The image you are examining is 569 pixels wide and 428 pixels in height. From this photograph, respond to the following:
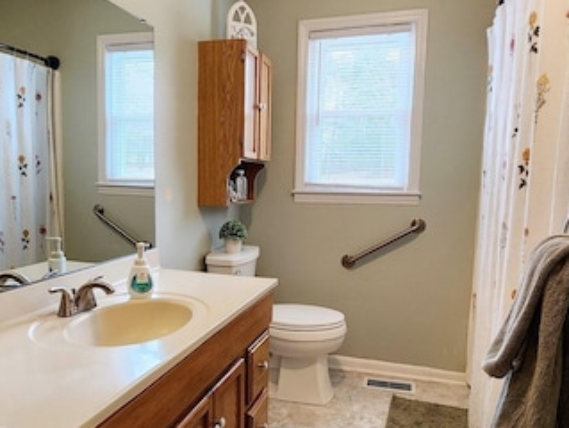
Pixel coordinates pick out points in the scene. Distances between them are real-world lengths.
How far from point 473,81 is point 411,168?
57 centimetres

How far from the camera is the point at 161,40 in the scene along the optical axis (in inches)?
80.3

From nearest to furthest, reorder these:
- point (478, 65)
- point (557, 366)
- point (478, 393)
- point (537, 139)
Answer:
1. point (557, 366)
2. point (537, 139)
3. point (478, 393)
4. point (478, 65)

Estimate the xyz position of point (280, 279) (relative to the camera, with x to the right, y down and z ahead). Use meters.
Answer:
(-0.03, 0.44, 2.95)

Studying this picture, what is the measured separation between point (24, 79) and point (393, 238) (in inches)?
81.4

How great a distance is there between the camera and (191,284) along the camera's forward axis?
171 centimetres

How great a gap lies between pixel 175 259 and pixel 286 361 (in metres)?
0.85

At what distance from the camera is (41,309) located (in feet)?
4.42

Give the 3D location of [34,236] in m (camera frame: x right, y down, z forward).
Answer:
(-0.79, 0.07, 1.38)

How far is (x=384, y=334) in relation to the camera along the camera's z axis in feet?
9.22

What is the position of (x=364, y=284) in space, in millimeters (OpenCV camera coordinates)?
(491, 449, 2824)

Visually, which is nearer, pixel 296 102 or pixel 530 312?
pixel 530 312

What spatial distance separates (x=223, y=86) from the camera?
93.1 inches

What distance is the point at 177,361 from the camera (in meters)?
1.06

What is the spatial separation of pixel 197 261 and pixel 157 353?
1413 millimetres

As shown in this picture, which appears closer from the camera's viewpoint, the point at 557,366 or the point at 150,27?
the point at 557,366

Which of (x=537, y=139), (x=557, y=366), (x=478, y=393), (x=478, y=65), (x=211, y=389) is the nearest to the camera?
(x=557, y=366)

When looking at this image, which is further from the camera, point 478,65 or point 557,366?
point 478,65

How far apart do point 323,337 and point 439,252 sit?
897 mm

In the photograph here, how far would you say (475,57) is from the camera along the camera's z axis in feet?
8.54

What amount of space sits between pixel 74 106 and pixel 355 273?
1.89 metres

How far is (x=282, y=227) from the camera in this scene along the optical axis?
293 cm

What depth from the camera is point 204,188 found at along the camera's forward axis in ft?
7.93
